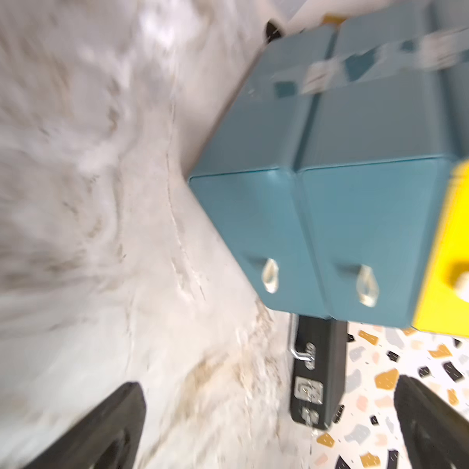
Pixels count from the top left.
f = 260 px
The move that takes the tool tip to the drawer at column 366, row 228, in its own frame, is 54 mm right, 29 mm up and 73 mm forward.
